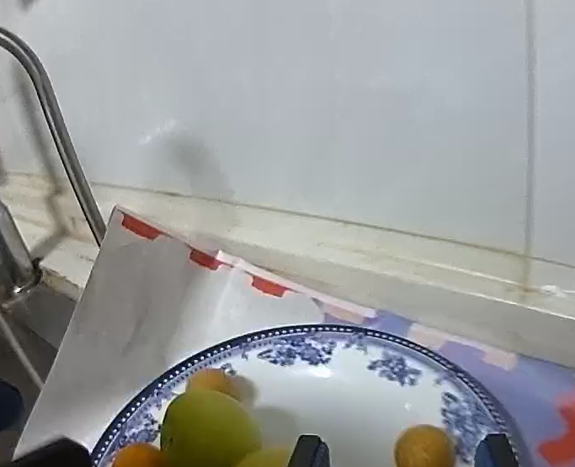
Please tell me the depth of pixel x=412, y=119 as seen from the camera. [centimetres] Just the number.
24.3
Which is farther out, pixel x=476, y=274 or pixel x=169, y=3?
pixel x=169, y=3
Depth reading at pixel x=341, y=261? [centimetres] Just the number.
30.7
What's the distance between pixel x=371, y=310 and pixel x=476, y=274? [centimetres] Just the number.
7.1
